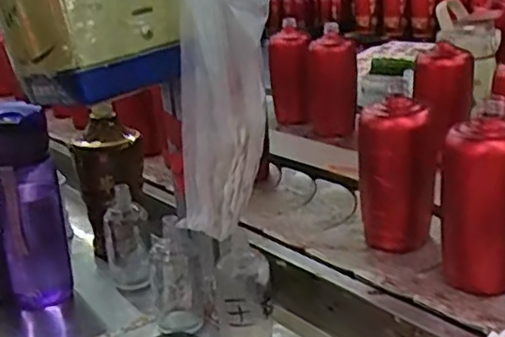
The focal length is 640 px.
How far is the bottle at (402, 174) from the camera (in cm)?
71.5
